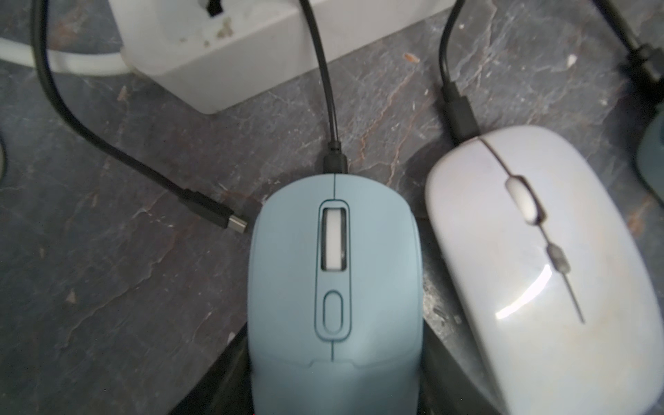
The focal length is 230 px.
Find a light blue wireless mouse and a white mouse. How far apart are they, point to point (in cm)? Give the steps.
Light blue wireless mouse: pixel (335, 298), depth ≈ 6.6 cm
White mouse: pixel (554, 286), depth ≈ 7.0 cm
Difference in the image plane ≈ 6.6 cm
Depth difference = 7.0 - 6.6 = 0.4 cm
Total distance = √(difference in the image plane² + depth difference²) = √(6.6² + 0.4²) = 6.6 cm
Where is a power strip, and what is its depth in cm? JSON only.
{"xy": [218, 56], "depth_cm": 7.5}
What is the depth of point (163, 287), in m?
0.10
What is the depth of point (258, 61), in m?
0.08
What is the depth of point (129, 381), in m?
0.10
